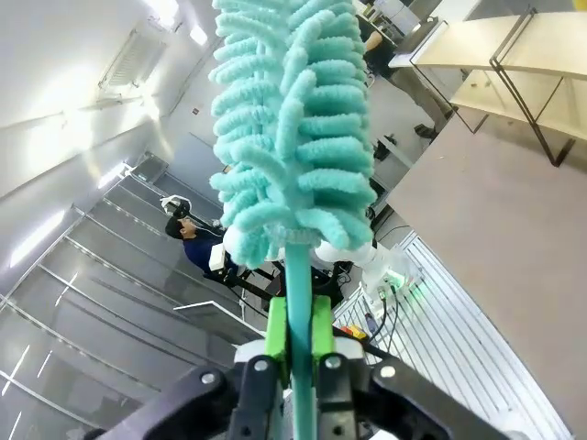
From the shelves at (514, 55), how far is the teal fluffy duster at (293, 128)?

Looks like 68.0 cm.

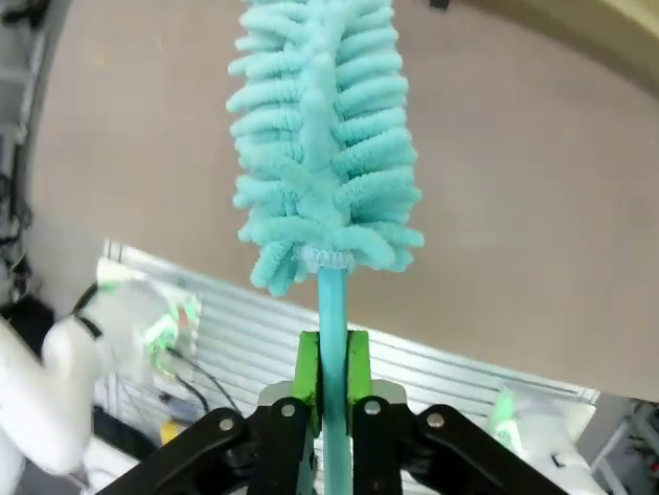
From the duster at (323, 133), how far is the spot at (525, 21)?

Looks like 44.6 cm.

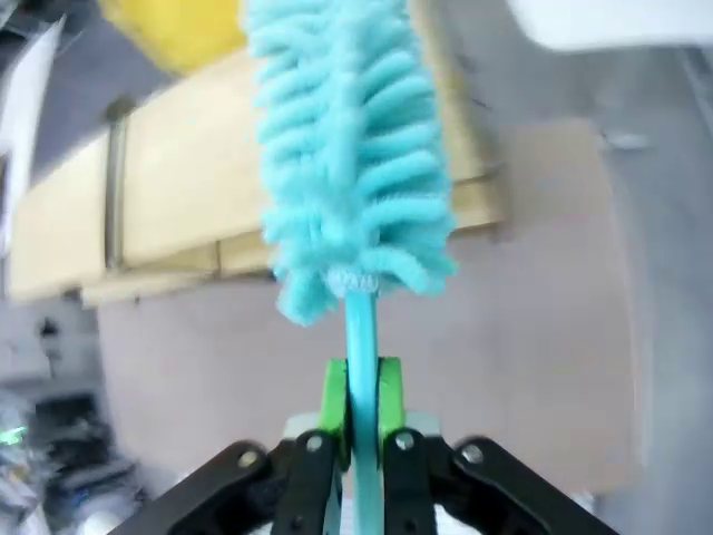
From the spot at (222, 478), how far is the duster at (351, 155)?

Looks like 9.1 cm.

